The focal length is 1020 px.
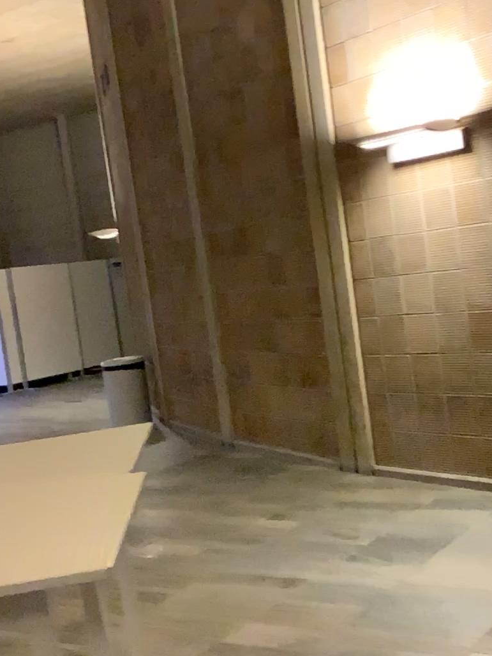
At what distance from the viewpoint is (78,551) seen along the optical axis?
4.37 feet

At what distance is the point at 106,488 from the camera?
1.66m

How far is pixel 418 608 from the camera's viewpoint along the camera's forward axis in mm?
4171

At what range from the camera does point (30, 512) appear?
5.14ft

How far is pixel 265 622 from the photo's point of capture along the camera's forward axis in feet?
14.0
